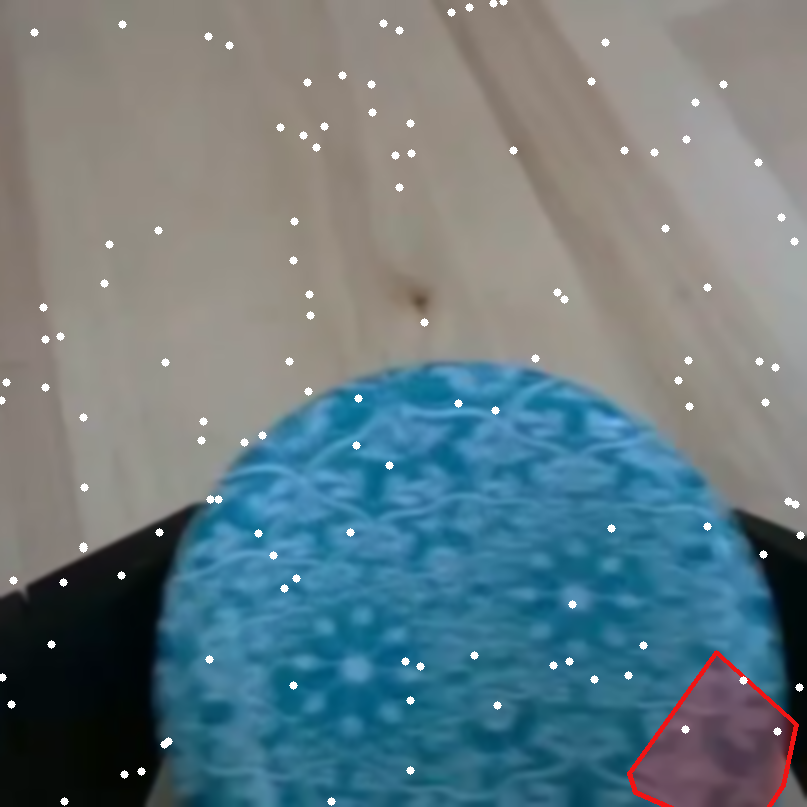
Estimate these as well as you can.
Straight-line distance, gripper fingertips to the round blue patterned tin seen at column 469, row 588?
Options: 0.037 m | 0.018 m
0.037 m
